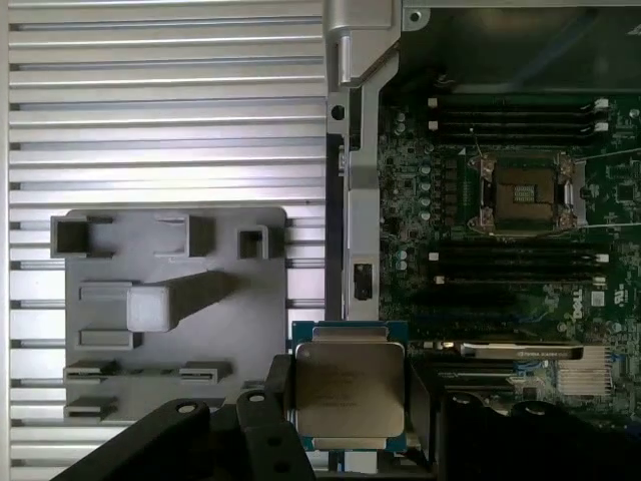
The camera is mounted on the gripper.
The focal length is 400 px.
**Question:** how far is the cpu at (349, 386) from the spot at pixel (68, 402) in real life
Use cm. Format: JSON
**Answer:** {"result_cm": 36.6}

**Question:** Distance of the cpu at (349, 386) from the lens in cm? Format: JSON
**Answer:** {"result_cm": 13.7}

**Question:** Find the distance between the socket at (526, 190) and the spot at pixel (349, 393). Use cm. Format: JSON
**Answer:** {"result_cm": 30.1}

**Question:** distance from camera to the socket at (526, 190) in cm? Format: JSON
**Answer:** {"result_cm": 35.7}

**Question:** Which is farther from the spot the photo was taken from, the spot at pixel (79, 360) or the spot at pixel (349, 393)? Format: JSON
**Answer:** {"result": "spot at pixel (79, 360)"}

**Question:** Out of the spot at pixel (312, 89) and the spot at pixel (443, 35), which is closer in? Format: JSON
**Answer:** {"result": "spot at pixel (443, 35)"}

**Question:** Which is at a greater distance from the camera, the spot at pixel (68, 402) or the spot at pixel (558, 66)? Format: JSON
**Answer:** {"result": "spot at pixel (68, 402)"}

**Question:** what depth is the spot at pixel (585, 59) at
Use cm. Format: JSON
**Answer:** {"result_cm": 29.8}

